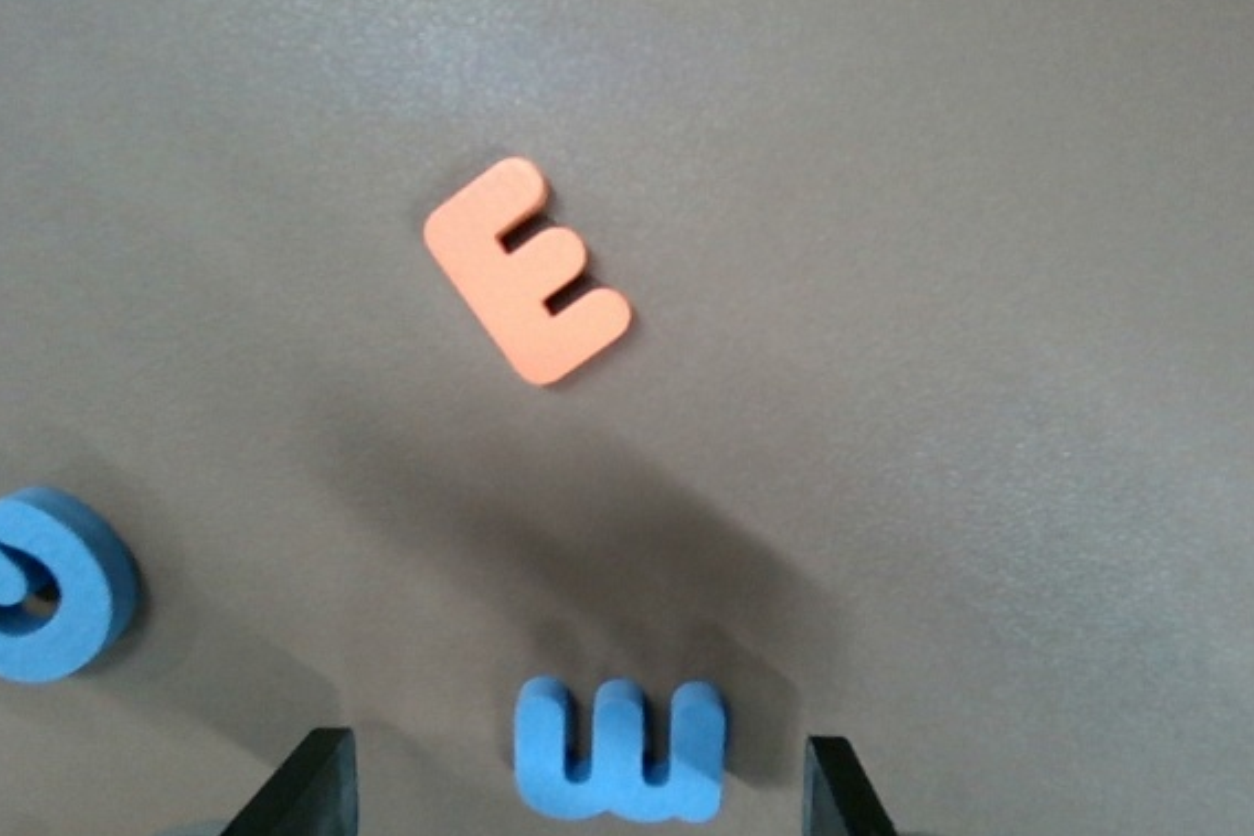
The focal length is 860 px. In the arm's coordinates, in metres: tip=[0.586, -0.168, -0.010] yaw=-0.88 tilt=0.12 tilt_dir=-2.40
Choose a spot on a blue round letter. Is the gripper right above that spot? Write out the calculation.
Blue round letter: at (29, 587)
Spot straight below the gripper: (580, 784)
Error right in the picture ≈ -0.092 m
Error up in the picture ≈ 0.045 m
Picture right, in the arm's axes = (cos(yaw), sin(yaw)) = (cos(-0.88), sin(-0.88)) = (0.637, -0.771)
Picture up, in the arm's axes = (-sin(yaw), cos(yaw)) = (0.771, 0.637)
Move = error right × picture right + error up × picture up = -0.092 × (0.637, -0.771) + 0.045 × (0.771, 0.637) = (-0.024, 0.100) m
New position = tip + move = (0.586, -0.168) + (-0.024, 0.100) = (0.562, -0.068) m
Length of the move = √((-0.024)² + 0.100²) = 0.103 m
Lined up (within 0.02 m)? 0.103 ≥ 0.02, so no
